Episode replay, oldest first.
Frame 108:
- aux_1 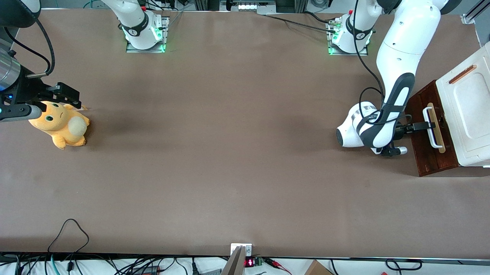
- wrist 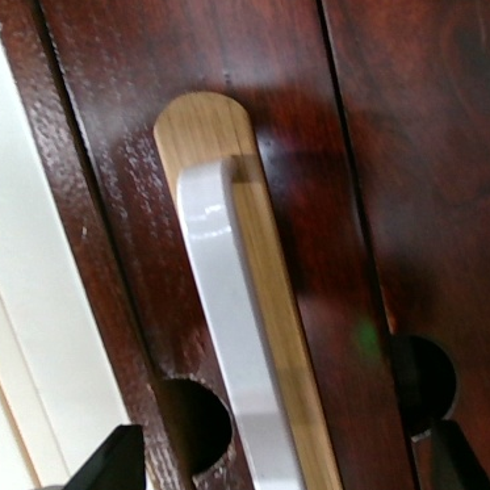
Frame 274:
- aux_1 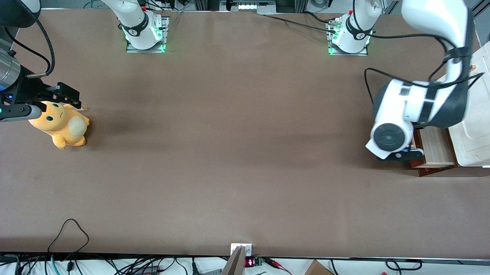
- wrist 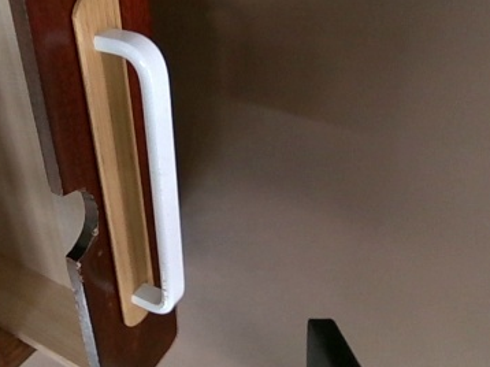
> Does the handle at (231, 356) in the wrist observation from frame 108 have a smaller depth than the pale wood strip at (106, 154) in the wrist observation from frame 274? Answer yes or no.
Yes.
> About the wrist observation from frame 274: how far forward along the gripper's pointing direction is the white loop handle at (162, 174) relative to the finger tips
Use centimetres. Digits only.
10.6
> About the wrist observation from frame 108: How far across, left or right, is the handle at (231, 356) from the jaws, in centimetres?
1.3 left
